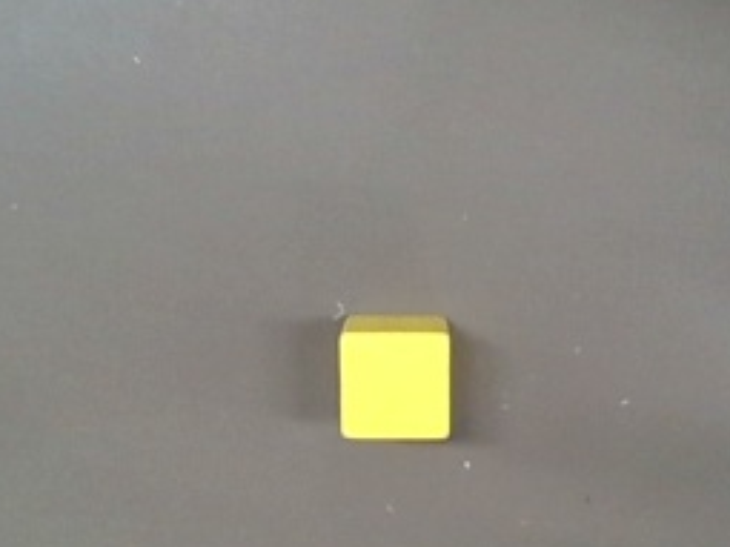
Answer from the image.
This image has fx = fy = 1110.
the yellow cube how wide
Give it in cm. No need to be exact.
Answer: 5 cm
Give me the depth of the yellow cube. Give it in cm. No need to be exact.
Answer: 50 cm
